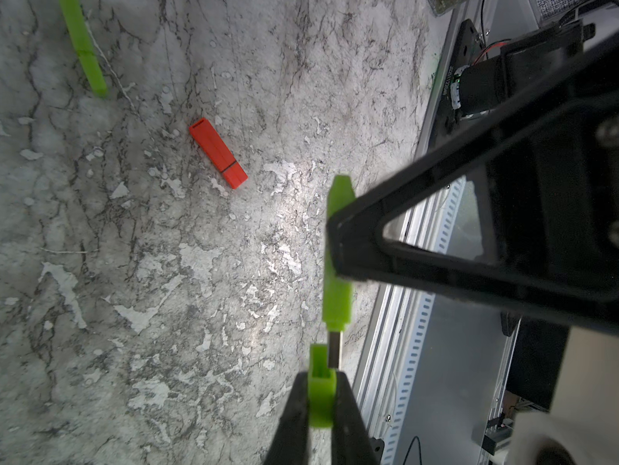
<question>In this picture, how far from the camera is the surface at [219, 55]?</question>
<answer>about 21.6 centimeters</answer>
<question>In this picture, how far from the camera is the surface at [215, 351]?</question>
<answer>about 23.7 centimeters</answer>
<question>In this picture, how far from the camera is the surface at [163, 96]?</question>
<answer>about 19.8 centimeters</answer>
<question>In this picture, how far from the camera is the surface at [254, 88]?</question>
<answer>about 23.4 centimeters</answer>
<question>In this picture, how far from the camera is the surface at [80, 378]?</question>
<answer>about 18.6 centimeters</answer>
